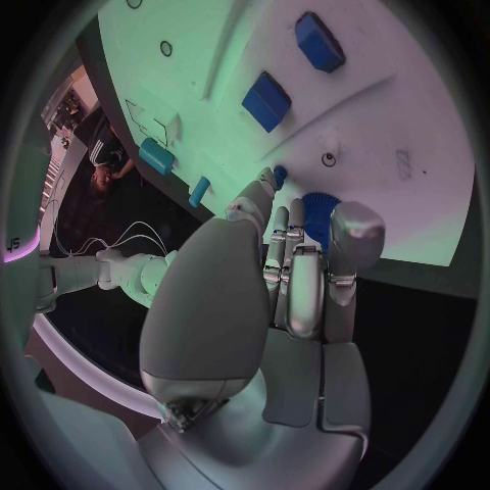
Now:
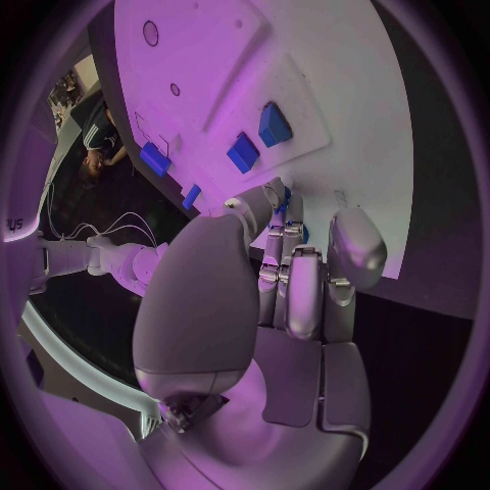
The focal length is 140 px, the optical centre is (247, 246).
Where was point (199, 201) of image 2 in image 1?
[209, 197]
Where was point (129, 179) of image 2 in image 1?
[138, 190]
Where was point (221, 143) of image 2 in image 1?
[230, 106]
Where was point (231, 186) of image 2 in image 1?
[246, 169]
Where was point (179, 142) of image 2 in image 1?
[179, 127]
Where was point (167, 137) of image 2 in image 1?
[163, 118]
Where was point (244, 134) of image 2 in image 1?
[266, 74]
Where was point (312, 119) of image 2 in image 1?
[371, 37]
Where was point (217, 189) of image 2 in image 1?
[230, 178]
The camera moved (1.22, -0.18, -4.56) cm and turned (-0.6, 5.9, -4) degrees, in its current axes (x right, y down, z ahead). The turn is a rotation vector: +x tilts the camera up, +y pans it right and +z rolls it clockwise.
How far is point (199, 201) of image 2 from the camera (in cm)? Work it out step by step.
In image 1: (209, 197)
Lens distortion: too large to triangulate
Depth: about 28.7 cm
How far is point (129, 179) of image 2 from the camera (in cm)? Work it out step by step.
In image 1: (138, 190)
Lens distortion: too large to triangulate
Depth: about 89.8 cm
